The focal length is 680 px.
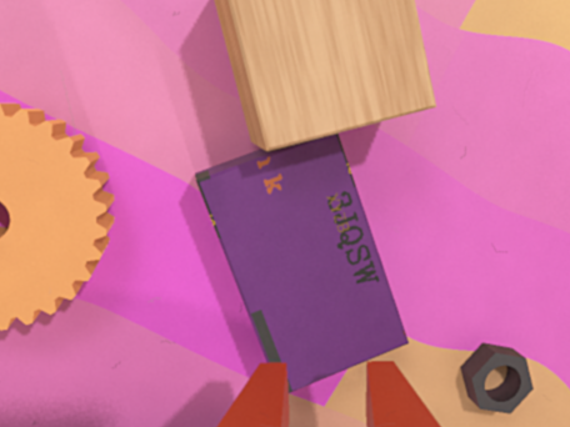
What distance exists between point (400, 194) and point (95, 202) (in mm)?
91

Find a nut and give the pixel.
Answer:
(506, 388)

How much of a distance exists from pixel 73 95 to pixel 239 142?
0.048 metres

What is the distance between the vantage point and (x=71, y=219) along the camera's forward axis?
0.590 feet

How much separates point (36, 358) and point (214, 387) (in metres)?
0.053

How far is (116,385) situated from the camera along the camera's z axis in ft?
0.688

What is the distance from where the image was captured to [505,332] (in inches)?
8.86

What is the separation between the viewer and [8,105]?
0.592ft

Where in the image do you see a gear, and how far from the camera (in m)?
(35,202), 0.178 m

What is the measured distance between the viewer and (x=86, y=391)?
0.684 ft

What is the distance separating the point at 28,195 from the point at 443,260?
12.4 cm

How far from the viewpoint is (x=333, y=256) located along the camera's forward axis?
0.622ft

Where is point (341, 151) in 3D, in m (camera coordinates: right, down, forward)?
(0.016, -0.017, 0.185)

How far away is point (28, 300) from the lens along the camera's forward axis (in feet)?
0.595

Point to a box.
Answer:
(304, 257)

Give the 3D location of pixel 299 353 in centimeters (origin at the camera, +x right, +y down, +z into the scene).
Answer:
(0.4, 4.0, 19.3)

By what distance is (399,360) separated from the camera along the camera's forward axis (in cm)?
22.1

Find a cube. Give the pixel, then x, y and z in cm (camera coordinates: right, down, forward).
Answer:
[324, 38], at (0.9, -4.1, 15.9)
